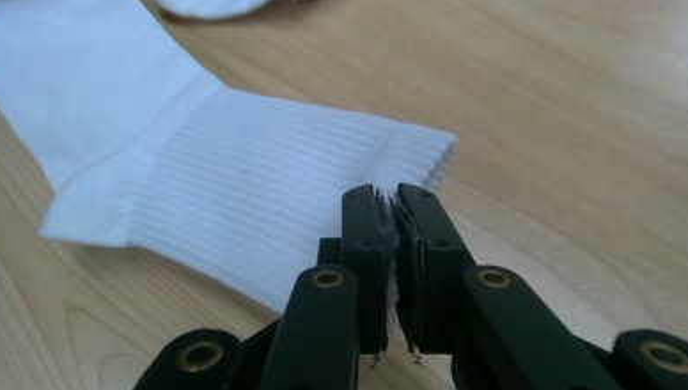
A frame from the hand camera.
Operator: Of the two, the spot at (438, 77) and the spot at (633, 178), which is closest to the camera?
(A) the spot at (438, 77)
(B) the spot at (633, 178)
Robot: (B) the spot at (633, 178)
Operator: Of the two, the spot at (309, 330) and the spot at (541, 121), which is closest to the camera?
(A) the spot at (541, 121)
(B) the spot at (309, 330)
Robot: (B) the spot at (309, 330)
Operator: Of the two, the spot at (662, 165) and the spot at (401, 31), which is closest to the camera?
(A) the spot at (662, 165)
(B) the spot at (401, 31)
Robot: (A) the spot at (662, 165)
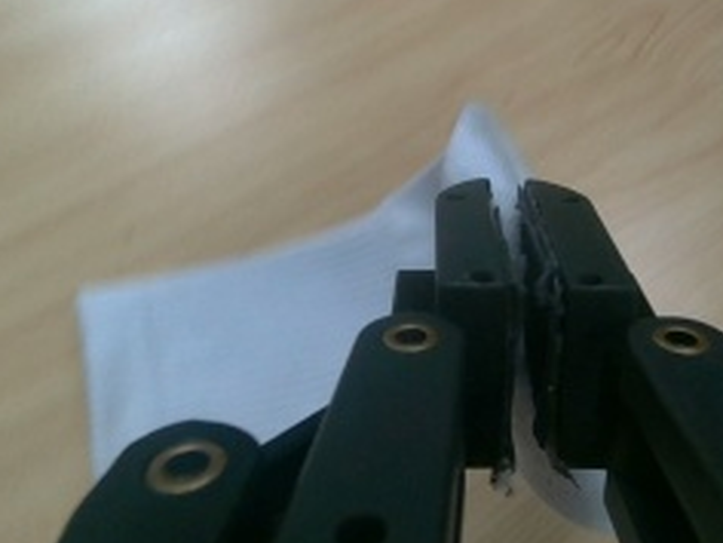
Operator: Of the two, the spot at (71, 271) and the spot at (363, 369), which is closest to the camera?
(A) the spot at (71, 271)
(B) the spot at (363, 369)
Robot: (B) the spot at (363, 369)
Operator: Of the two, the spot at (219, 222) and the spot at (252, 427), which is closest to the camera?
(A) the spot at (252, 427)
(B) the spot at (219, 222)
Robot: (A) the spot at (252, 427)
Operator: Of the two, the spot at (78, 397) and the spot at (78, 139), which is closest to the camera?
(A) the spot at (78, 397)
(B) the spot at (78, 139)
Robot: (A) the spot at (78, 397)
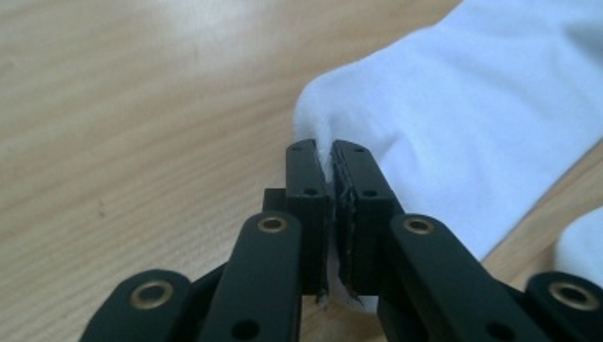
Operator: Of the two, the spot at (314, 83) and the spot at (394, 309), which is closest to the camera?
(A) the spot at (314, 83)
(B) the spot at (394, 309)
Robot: (B) the spot at (394, 309)
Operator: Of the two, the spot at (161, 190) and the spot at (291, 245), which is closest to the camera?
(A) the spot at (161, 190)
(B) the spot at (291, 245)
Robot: (B) the spot at (291, 245)
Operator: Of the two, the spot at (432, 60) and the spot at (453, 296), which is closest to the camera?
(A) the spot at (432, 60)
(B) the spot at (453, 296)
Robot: (B) the spot at (453, 296)
